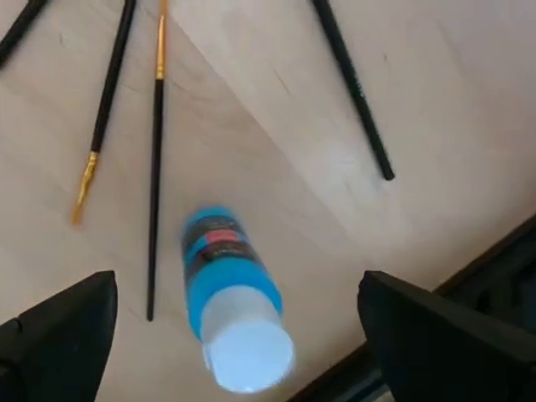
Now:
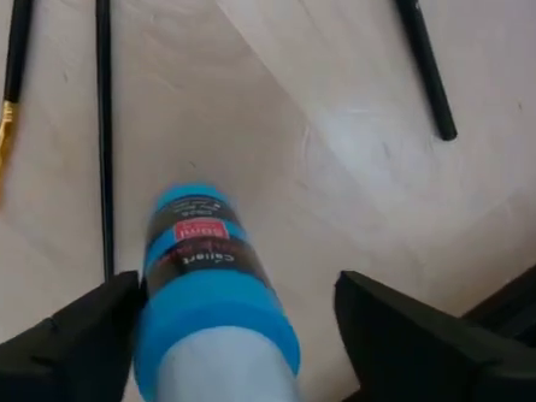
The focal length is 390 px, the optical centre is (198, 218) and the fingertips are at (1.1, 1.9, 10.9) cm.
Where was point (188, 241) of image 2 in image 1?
[213, 243]
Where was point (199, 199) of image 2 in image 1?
[220, 218]
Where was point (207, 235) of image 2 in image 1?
[226, 240]
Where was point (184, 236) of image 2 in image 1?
[211, 240]
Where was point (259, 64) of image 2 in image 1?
[261, 130]
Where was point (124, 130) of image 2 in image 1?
[169, 172]
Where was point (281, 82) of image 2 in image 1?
[274, 141]
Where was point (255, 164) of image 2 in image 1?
[257, 195]
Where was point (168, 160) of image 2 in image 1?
[198, 192]
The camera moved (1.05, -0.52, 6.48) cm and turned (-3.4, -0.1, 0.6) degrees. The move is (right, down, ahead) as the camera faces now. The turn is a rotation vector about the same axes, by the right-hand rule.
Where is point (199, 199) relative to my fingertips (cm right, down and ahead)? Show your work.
In image 1: (220, 218)
Lens distortion: small
With the camera's turn undone = (220, 218) rotated by (3.4, 0.1, -0.6) degrees = (221, 195)
Shift in x = 221 - 199 = 22 px
Pixels from centre = 221 - 198 = 23 px
Depth = (focal length * move right - pixels from centre * move ahead) / shift = (390 * 1.05 - 23 * 6.48) / 22 = (409.5 - 149.04) / 22 = 260.46 / 22 = 11.8 cm
Right of the camera = (x - centre x) * depth / focal length = (199 - 198) * 11.8 / 390 = 0.0 cm
Down from the camera = (y - centre y) * depth / focal length = (199 - 218) * 11.8 / 390 = -0.6 cm
From the fingertips = (right, down, depth) - fingertips = (0.0, -0.6, 11.8) - (1.1, 1.9, 10.9) = (-1.1, -2.5, 0.9) cm
Would the fingertips close on that exact spot? no
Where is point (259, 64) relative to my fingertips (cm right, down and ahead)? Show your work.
In image 1: (261, 130)
Lens distortion: small
With the camera's turn undone = (261, 130) rotated by (3.4, 0.1, -0.6) degrees = (262, 105)
Shift in y = 105 - 64 = 41 px
Pixels from centre = 105 - 218 = -113 px
Depth = (focal length * move down - pixels from centre * move ahead) / shift = (390 * (-0.52) - (-113) * 6.48) / 41 = (-202.8 - (-732.24)) / 41 = 529.44 / 41 = 12.9 cm
Right of the camera = (x - centre x) * depth / focal length = (259 - 198) * 12.9 / 390 = 2.0 cm
Down from the camera = (y - centre y) * depth / focal length = (64 - 218) * 12.9 / 390 = -5.1 cm
From the fingertips = (right, down, depth) - fingertips = (2.0, -5.1, 12.9) - (1.1, 1.9, 10.9) = (0.9, -7.0, 2.0) cm
Would the fingertips close on that exact spot? no
